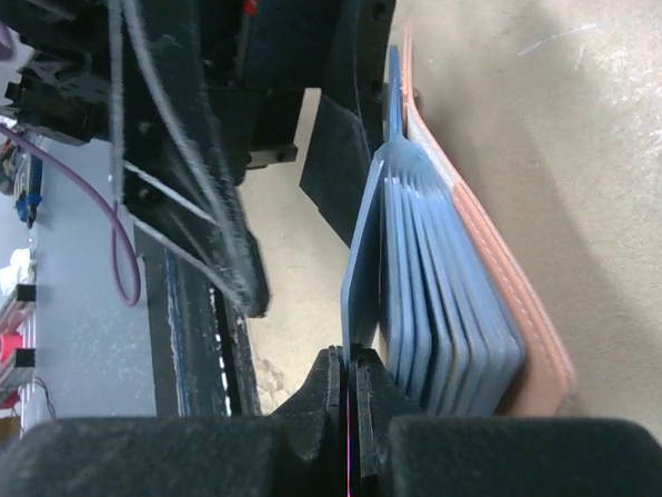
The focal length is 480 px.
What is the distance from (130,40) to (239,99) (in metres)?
0.050

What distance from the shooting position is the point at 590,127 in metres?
0.198

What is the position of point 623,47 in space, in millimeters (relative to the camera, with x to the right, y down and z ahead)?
(121, -83, 192)

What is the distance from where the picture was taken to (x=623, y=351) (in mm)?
177

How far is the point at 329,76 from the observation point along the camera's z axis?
217 mm

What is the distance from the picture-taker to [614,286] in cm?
18.2

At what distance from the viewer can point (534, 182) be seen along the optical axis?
212 millimetres

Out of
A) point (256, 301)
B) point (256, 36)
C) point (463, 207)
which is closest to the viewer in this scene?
point (463, 207)

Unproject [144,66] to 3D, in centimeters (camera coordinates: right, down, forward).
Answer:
(-6.0, -5.9, 16.0)

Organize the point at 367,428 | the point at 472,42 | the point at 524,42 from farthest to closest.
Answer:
the point at 472,42
the point at 524,42
the point at 367,428

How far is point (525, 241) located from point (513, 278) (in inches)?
3.91

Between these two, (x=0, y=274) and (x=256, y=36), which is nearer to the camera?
(x=256, y=36)

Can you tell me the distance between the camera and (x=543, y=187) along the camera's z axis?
209 millimetres

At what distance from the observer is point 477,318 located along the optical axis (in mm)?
120

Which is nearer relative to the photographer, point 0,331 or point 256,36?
point 256,36

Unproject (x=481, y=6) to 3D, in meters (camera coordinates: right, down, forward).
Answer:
(0.078, -0.126, 0.246)

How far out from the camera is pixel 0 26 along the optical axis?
255 mm

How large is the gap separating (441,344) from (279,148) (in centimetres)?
16.5

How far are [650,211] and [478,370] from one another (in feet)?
0.381

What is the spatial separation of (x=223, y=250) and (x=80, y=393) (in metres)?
0.516

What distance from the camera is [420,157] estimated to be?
14.3cm

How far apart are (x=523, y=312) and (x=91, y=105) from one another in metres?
0.441

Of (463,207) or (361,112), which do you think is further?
(361,112)
